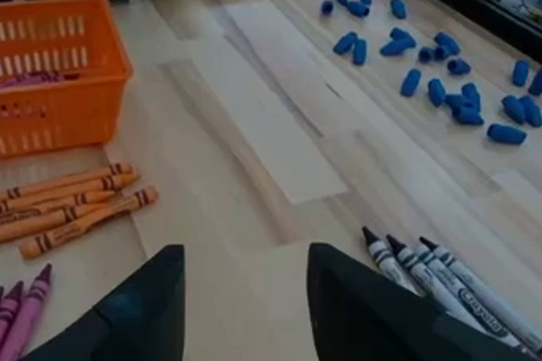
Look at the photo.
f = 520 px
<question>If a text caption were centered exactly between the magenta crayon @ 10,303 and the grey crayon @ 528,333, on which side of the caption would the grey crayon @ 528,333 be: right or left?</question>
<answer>right</answer>
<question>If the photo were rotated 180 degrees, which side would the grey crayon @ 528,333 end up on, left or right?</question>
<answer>left</answer>
